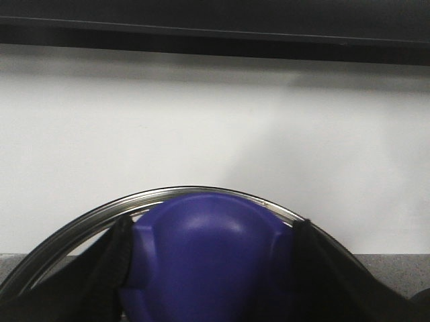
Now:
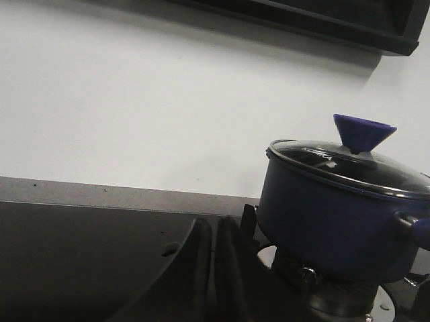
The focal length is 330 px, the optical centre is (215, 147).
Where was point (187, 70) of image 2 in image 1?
[265, 125]
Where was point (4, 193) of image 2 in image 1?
hidden
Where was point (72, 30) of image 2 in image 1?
[119, 101]
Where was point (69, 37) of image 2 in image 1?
[116, 110]
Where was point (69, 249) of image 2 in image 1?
out of view
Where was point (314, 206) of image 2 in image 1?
out of view
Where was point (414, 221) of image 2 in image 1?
out of view
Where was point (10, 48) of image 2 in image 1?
[52, 131]
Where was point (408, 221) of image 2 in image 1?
out of view
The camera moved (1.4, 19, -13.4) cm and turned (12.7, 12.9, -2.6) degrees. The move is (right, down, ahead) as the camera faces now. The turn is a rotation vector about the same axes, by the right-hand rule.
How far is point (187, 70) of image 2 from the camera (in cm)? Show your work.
In image 1: (265, 125)
Lens distortion: small
Without the rotation = (265, 125) rotated by (-12.7, -12.9, 2.6) degrees = (189, 199)
Disparity in y = 199 - 70 = 129 px
Pixels from centre = 199 - 147 = 52 px
Depth = (focal length * move down - pixels from centre * move ahead) / disparity = (330 * 19 - 52 * (-13.4)) / 129 = (6270 - (-696.8)) / 129 = 6966.8 / 129 = 54.0 cm
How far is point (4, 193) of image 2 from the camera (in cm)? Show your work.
In image 1: hidden, so can't triangulate
Depth by eye ~ 46.6 cm
